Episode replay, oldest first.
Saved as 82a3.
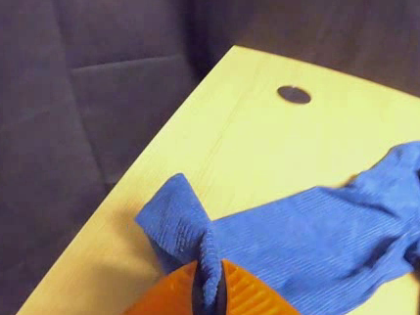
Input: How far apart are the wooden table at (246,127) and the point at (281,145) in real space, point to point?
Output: ~5.4 cm
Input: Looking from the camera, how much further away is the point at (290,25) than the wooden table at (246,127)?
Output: ~11.6 cm
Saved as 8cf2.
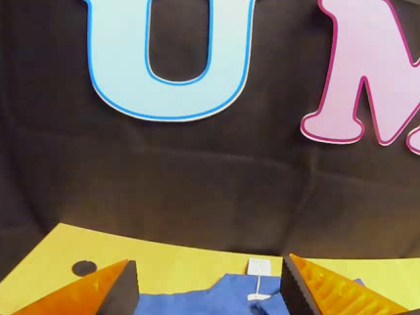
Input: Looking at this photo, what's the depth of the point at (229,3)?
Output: ~45.0 cm
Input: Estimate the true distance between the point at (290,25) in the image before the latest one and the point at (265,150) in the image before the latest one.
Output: ~31.5 cm
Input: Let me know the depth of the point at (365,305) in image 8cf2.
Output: ~9.3 cm
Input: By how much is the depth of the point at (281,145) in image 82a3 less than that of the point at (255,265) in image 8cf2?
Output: 29.5 cm
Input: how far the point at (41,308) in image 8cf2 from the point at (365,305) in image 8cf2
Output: ~11.9 cm
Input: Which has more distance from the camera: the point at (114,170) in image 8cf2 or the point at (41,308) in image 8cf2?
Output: The point at (114,170) in image 8cf2
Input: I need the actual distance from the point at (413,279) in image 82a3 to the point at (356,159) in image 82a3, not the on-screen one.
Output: ~18.5 cm
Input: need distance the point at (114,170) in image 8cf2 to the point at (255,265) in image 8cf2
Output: ~39.6 cm
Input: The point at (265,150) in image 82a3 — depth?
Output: ~36.9 cm
